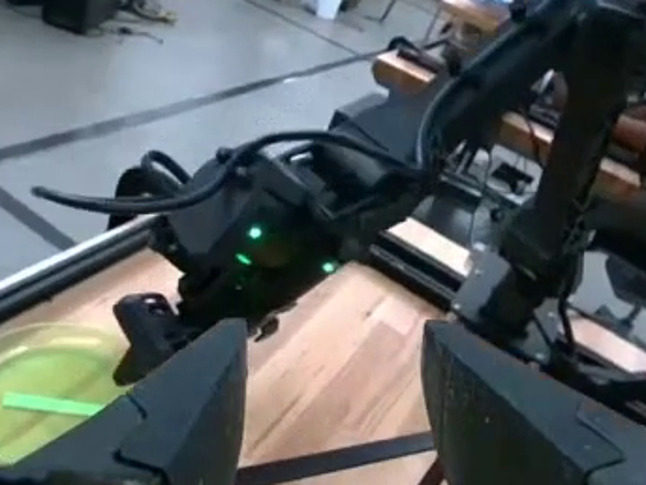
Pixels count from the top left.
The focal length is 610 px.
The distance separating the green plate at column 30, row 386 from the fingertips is 17.2 in.
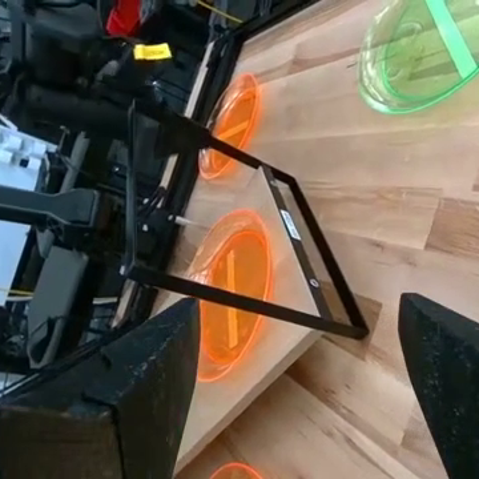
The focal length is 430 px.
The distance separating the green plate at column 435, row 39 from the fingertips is 12.8 in.
